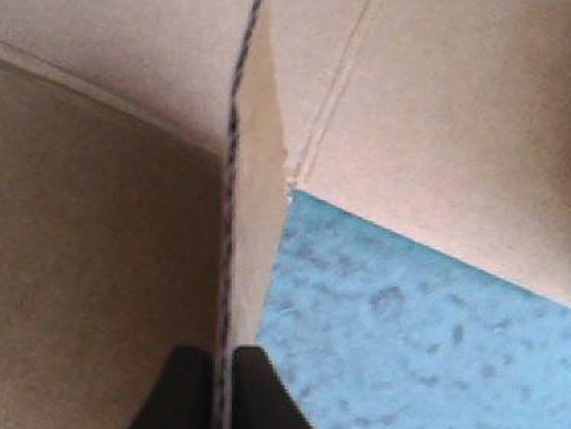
(1) How far from the camera would you say the spot at pixel x=547, y=247 is in inches?
Solution: 8.3
(2) Is the spot at pixel x=256, y=381 further back in the scene than the spot at pixel x=443, y=417? Write 1 for yes and 0 for no.
Solution: 0
(3) Give me the range from the camera to the spot at pixel x=94, y=364. [inches]
Solution: 6.6
(4) What's the distance from my viewpoint to the spot at pixel x=524, y=179 in inches?
Solution: 8.1
(5) Distance of the spot at pixel x=356, y=11 from the lens in inches?
Solution: 7.0
(6) Now find how far the spot at pixel x=547, y=247 is from the spot at pixel x=356, y=11. [inches]
Solution: 3.3
(7) How far would I have to move to get from the spot at pixel x=94, y=364 to the spot at pixel x=439, y=82 in a straight line in inches?
Solution: 4.2
